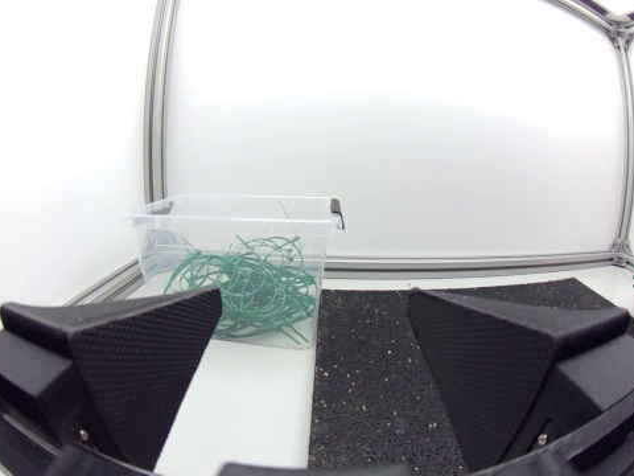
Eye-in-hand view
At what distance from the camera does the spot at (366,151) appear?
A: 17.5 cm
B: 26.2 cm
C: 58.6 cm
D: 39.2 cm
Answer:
C: 58.6 cm
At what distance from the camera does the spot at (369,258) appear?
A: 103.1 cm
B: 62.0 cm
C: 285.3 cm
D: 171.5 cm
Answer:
B: 62.0 cm
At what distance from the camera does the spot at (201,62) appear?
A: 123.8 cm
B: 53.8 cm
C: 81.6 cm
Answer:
B: 53.8 cm
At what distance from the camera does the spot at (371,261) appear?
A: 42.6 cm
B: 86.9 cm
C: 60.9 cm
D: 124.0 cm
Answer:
C: 60.9 cm
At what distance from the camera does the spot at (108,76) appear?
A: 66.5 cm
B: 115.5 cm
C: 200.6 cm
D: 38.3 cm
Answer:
D: 38.3 cm
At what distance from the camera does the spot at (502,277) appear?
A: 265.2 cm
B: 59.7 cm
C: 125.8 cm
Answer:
B: 59.7 cm
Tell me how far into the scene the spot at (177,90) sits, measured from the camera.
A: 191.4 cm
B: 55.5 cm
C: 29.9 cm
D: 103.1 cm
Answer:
B: 55.5 cm
